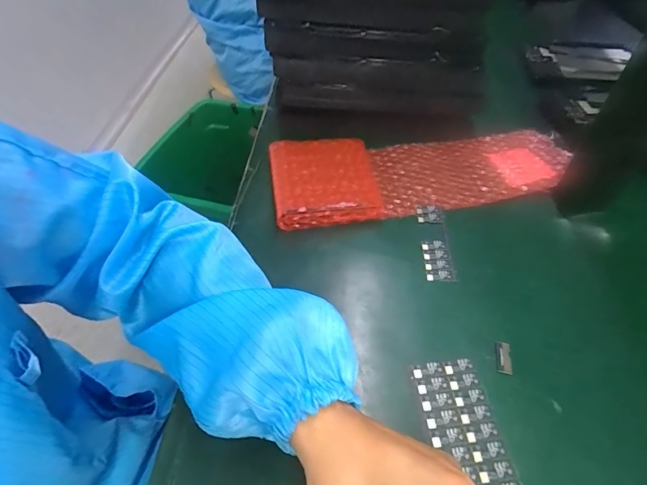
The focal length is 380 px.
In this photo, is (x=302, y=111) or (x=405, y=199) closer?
(x=405, y=199)

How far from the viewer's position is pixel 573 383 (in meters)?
0.30

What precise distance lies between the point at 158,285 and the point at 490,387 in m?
0.26

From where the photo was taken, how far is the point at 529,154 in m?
0.46

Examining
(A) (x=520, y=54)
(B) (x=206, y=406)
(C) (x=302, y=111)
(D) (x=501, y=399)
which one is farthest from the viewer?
(A) (x=520, y=54)

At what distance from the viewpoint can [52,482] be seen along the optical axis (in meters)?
0.25

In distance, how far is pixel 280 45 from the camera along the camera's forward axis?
43.3cm

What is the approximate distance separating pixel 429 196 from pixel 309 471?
1.016ft

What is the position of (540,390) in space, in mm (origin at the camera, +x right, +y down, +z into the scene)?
(166, 113, 285)

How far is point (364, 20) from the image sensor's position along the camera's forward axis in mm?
419

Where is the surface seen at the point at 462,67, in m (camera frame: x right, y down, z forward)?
(0.157, -0.198, 0.427)

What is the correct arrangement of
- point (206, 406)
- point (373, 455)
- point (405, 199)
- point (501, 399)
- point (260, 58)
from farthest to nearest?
point (260, 58) > point (405, 199) > point (501, 399) > point (206, 406) > point (373, 455)

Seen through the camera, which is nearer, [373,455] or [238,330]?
[373,455]

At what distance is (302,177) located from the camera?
412 millimetres

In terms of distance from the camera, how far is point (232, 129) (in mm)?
846

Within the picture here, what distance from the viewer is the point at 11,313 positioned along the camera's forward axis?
0.24 meters

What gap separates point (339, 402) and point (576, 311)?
0.24 meters

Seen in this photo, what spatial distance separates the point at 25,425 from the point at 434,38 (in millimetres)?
475

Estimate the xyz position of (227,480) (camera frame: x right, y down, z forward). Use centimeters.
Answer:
(-6.2, 15.5, 25.3)

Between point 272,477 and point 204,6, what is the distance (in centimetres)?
111.3

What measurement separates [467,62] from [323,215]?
239 mm

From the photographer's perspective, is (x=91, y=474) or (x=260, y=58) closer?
(x=91, y=474)

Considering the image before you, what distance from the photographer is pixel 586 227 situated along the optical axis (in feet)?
1.24
